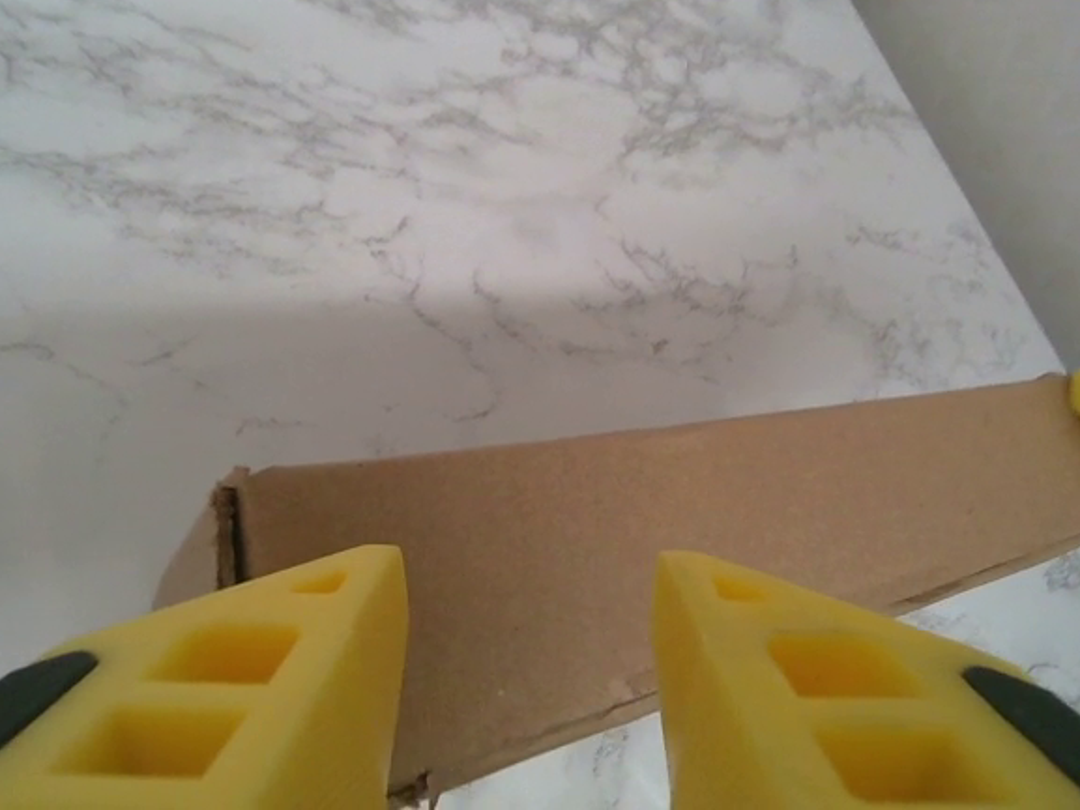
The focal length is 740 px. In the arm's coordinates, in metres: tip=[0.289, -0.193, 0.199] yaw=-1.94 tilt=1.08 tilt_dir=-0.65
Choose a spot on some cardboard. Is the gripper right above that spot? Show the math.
Cardboard: pixel (888, 506)
Where the gripper would land: (442, 618)
Error right in the picture ≈ 0.117 m
Error up in the picture ≈ 0.037 m
Picture right, in the arm's axes = (cos(yaw), sin(yaw)) = (cos(-1.94), sin(-1.94)) = (-0.361, -0.933)
Picture up, in the arm's axes = (-sin(yaw), cos(yaw)) = (0.933, -0.361)
Move = error right × picture right + error up × picture up = 0.117 × (-0.361, -0.933) + 0.037 × (0.933, -0.361) = (-0.008, -0.123) m
Target = tip + move = (0.289, -0.193) + (-0.008, -0.123) = (0.281, -0.316) m
Length of the move = √((-0.008)² + (-0.123)²) = 0.123 m
Lined up (within 0.02 m)? 0.123 ≥ 0.02, so no
